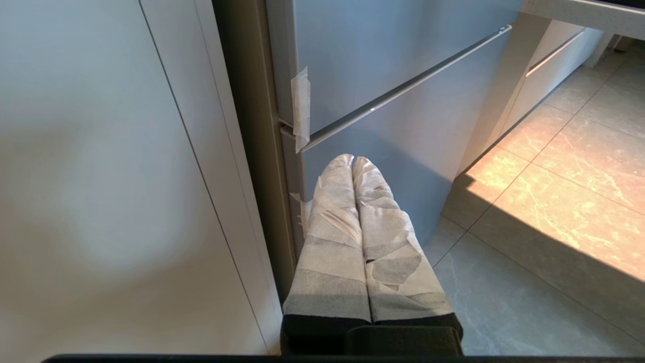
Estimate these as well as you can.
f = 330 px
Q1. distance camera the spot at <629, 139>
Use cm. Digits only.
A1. 166.6

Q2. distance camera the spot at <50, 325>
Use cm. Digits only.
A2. 38.8

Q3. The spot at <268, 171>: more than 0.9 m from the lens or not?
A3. no

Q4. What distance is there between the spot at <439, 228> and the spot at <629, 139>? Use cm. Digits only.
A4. 123.0

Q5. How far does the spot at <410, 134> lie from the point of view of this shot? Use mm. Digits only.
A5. 618

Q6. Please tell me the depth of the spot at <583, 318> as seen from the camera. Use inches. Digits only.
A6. 41.1

